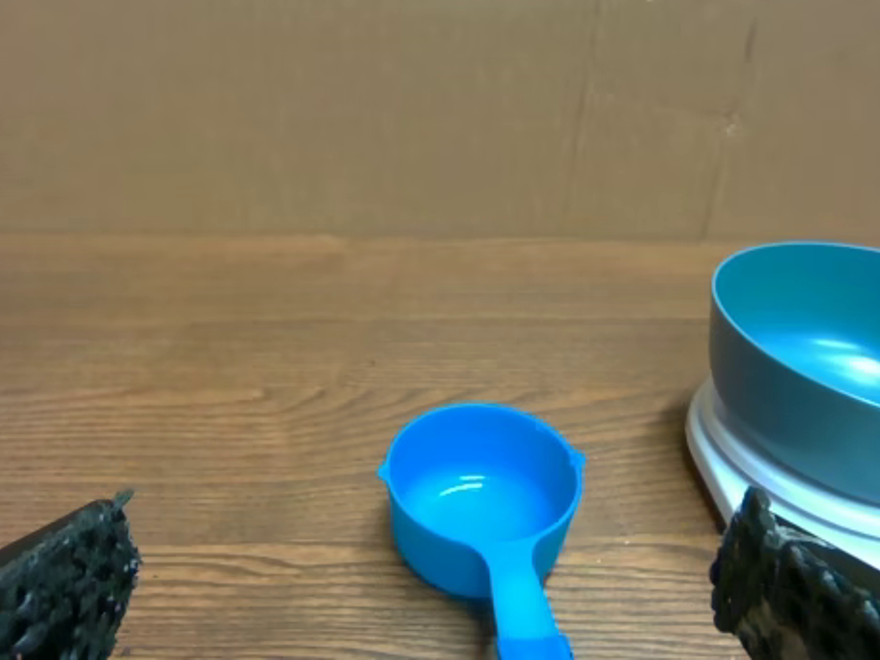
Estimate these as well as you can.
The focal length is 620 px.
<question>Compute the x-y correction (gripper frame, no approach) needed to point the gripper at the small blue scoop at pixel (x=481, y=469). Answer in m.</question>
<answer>You'd move 0.022 m right and 0.139 m down.</answer>
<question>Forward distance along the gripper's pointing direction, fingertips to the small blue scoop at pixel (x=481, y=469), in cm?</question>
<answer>About 18.2 cm, forward only.</answer>
